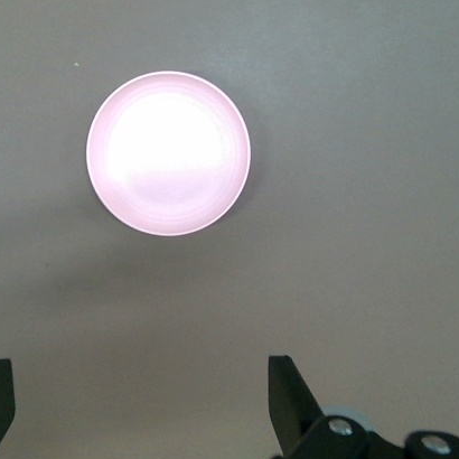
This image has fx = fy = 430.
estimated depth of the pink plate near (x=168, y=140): 537 mm.
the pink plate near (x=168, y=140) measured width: 199 mm.
